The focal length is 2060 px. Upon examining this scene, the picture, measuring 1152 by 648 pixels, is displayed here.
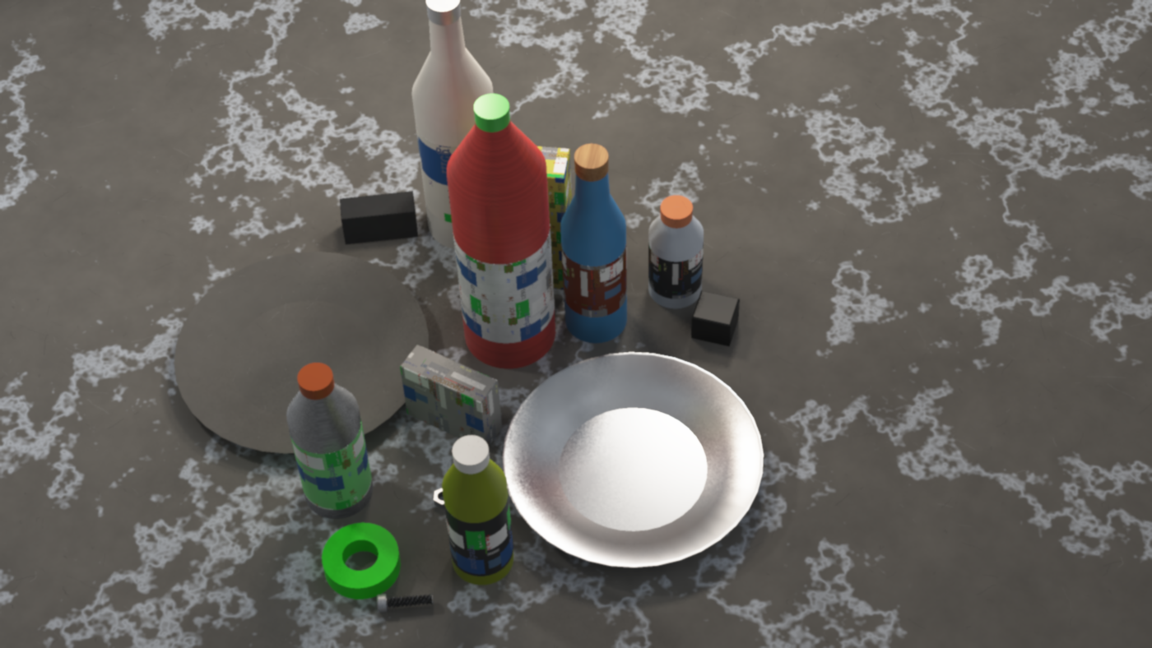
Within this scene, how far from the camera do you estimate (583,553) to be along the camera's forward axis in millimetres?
1805

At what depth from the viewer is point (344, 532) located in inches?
72.03

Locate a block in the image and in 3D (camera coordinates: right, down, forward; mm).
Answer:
[715, 318], at (132, -5, 1950)

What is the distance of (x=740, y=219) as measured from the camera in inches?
81.50

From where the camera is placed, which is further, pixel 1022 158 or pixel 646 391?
pixel 1022 158

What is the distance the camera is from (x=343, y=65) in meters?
2.221

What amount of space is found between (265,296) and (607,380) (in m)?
0.352

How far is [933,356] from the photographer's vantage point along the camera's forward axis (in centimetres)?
195.7

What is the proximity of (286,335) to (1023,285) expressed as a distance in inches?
28.22

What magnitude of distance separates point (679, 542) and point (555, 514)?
0.378 ft

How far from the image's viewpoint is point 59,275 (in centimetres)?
204.8

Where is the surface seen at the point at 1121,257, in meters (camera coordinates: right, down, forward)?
(0.537, -0.065, 2.027)

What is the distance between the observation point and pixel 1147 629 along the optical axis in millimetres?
1770

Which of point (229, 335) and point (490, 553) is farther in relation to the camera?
point (229, 335)

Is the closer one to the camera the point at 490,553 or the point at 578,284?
the point at 490,553

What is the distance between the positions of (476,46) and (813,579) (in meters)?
0.746

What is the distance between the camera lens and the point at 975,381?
1.938 meters

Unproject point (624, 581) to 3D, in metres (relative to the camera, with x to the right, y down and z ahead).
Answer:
(0.042, 0.227, 1.813)
